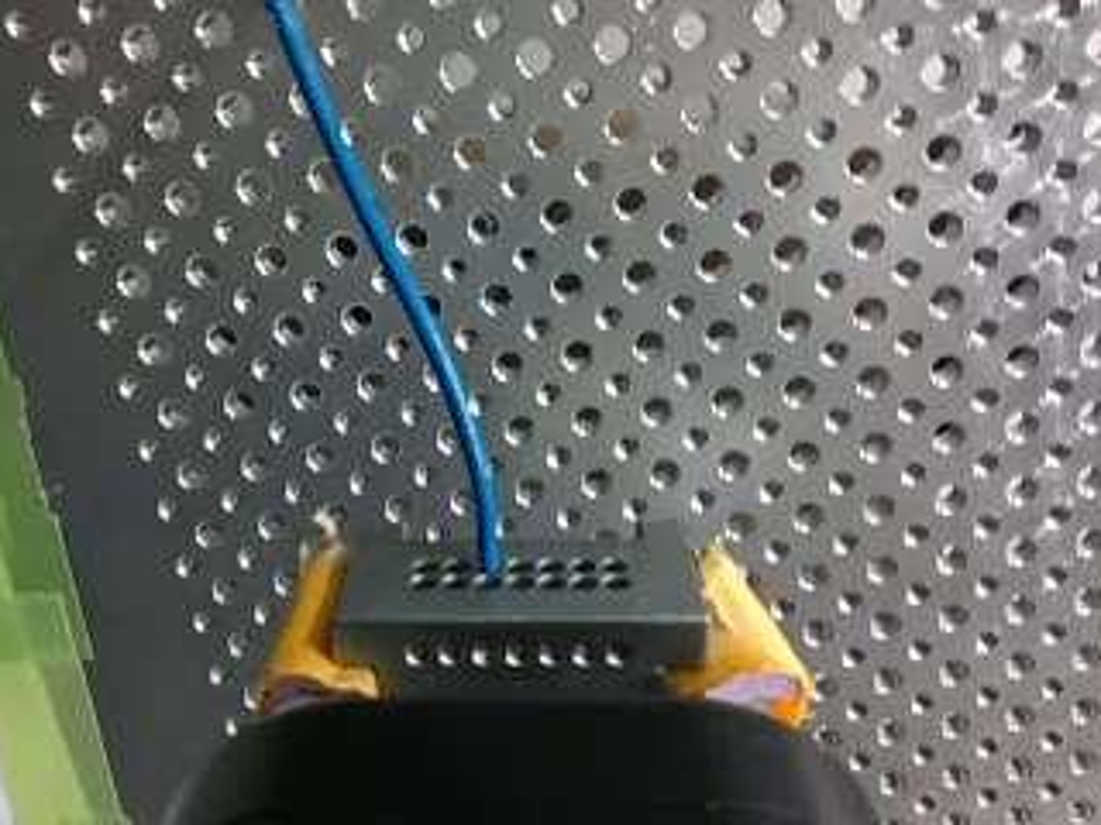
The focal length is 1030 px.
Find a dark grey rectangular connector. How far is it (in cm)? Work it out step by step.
Position in the image: (586, 620)
Edge pixels: (334, 626), (705, 605)
Apparent span = sqrt((705 - 334)**2 + (626 - 605)**2) = 372 px
Actual span ~ 4.3 cm
Distance = focal length * actual span / apparent span = 1030 * 4.3 / 372 = 11.9 cm
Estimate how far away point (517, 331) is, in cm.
29.2
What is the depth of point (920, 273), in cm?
28.1
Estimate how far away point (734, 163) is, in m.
0.273
